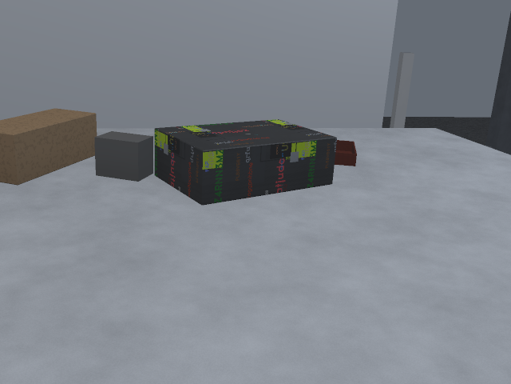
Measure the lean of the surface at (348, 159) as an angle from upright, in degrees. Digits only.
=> 0
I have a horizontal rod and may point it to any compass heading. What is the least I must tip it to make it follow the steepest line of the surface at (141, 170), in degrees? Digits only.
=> 90
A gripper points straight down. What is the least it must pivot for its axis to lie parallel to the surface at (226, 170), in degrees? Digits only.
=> 0
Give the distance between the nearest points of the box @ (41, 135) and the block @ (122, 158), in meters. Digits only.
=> 0.048
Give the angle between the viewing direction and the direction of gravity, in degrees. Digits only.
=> 72
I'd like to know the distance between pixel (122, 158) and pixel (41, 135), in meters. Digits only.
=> 0.090
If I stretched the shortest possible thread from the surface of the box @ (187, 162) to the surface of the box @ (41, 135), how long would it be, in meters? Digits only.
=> 0.107
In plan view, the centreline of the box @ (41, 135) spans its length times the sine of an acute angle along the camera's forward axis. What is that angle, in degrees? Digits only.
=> 72
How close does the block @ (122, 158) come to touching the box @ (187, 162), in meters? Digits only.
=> 0.006
